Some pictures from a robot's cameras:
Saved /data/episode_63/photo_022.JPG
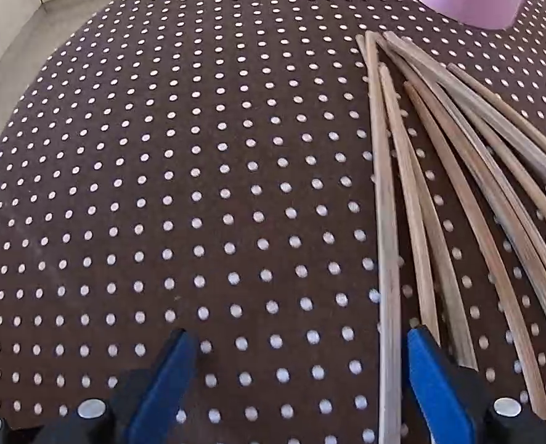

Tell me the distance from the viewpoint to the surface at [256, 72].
About 17.8 centimeters

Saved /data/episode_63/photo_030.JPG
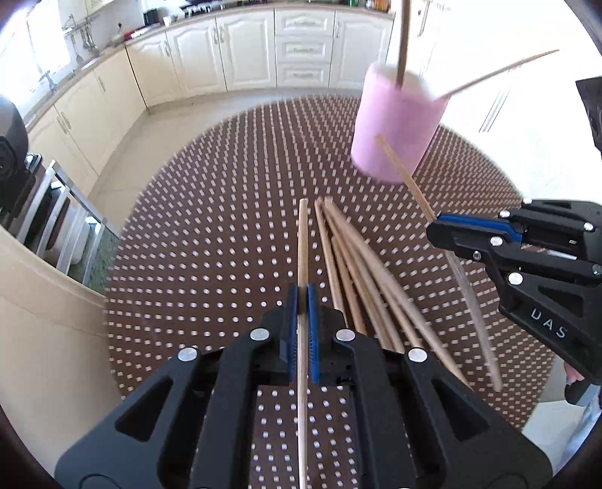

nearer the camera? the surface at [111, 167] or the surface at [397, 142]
The surface at [397, 142]

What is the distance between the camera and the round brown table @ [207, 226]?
About 20.9 centimeters

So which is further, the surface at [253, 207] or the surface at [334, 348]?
The surface at [253, 207]

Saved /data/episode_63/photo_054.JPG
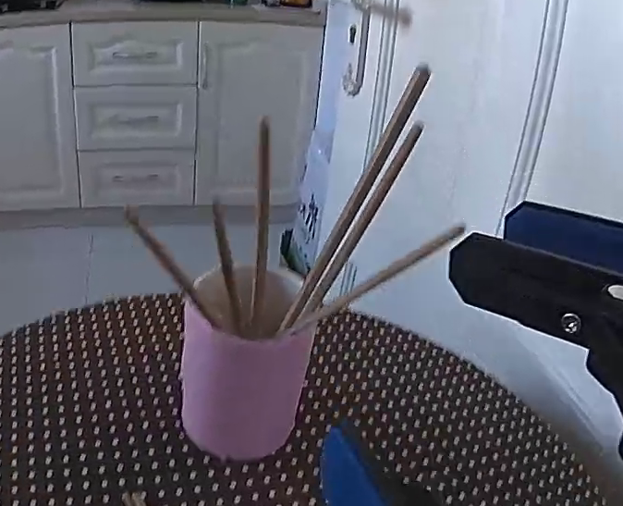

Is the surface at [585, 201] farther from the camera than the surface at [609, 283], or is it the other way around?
The surface at [585, 201]

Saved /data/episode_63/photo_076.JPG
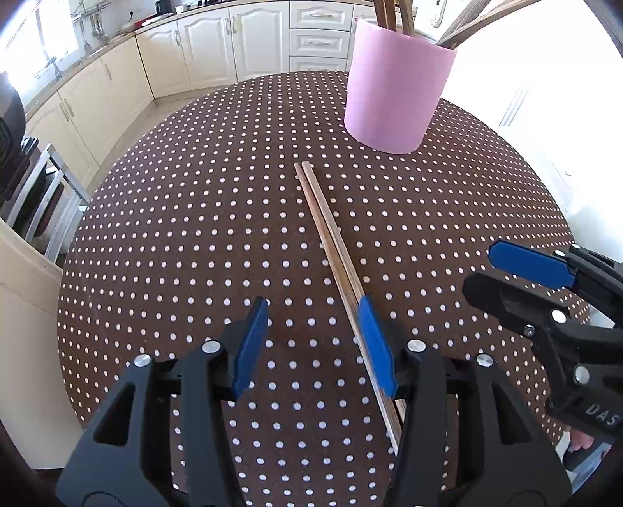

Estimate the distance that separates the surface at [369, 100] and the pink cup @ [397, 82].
About 3.0 centimeters

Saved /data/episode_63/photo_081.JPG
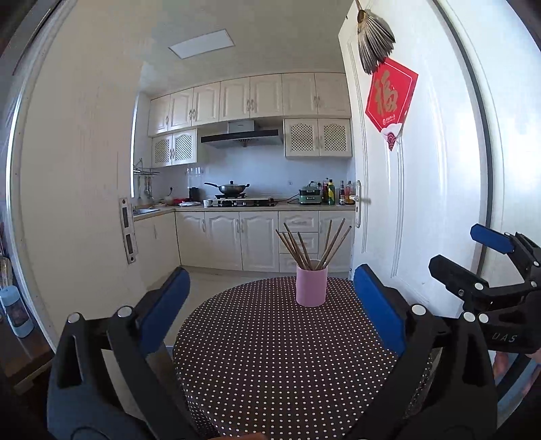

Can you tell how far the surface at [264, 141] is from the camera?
About 230.2 centimeters

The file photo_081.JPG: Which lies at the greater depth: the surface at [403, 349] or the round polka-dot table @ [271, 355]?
The round polka-dot table @ [271, 355]

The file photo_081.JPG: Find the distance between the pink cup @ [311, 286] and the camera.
About 48.2 centimeters

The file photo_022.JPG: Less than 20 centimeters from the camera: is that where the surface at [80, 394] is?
Yes

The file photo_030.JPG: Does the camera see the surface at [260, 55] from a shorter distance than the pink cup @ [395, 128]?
No

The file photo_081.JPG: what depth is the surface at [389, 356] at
About 27.0 centimeters

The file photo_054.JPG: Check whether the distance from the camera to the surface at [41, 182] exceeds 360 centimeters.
No

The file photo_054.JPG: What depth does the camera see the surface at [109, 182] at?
About 184.1 centimeters

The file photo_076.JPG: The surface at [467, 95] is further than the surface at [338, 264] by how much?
About 29.3 centimeters

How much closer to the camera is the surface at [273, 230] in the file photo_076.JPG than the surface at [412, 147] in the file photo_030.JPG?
5.6 centimeters

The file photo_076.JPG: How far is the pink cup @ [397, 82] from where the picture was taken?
About 13.7 centimeters

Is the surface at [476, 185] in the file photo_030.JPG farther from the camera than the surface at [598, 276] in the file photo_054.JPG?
Yes

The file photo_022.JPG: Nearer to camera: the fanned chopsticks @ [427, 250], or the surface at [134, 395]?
The surface at [134, 395]

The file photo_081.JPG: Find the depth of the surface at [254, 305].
About 50.7 centimeters

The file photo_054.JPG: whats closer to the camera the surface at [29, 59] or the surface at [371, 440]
The surface at [371, 440]

